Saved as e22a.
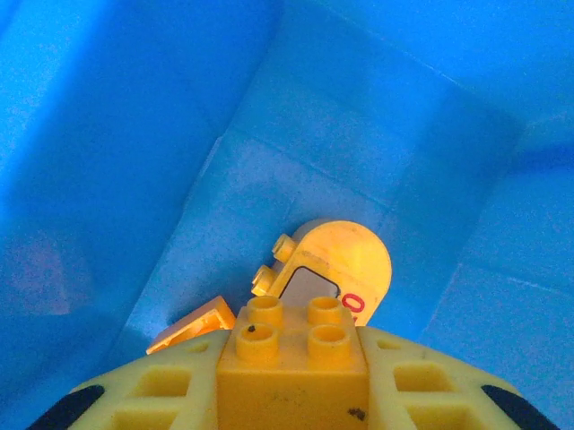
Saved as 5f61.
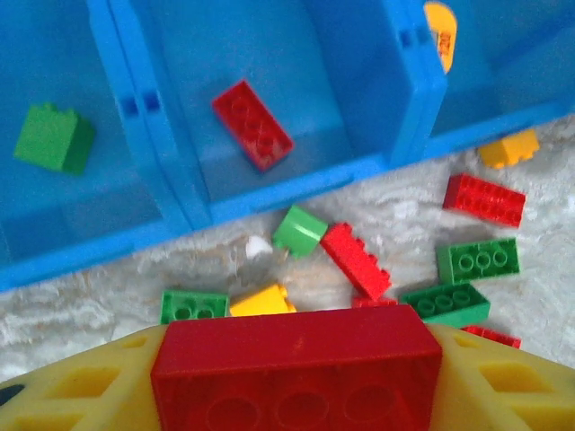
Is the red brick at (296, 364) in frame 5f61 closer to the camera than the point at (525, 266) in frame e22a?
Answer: yes
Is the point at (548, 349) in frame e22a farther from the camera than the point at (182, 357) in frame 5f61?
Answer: yes
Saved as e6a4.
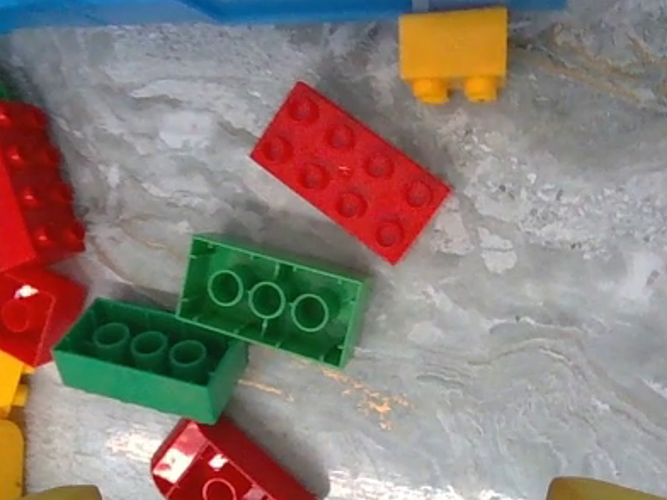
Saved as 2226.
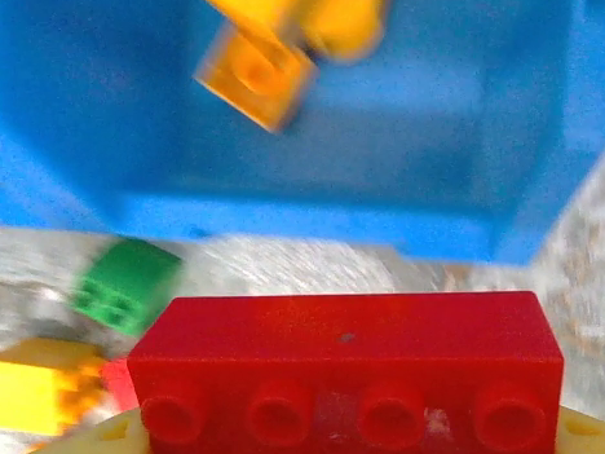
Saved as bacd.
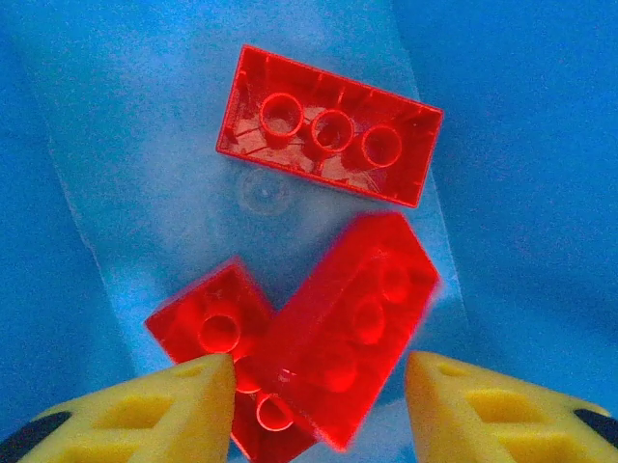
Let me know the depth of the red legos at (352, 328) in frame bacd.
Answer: ~10.5 centimeters
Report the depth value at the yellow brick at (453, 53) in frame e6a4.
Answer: ~19.9 centimeters
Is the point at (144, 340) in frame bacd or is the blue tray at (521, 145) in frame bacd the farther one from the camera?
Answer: the point at (144, 340) in frame bacd
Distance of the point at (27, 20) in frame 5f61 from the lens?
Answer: ~26.8 centimeters
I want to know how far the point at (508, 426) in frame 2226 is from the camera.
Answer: ~6.5 centimeters
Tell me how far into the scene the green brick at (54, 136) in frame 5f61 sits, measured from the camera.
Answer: ~23.7 centimeters
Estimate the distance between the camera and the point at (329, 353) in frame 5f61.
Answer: ~7.1 centimeters
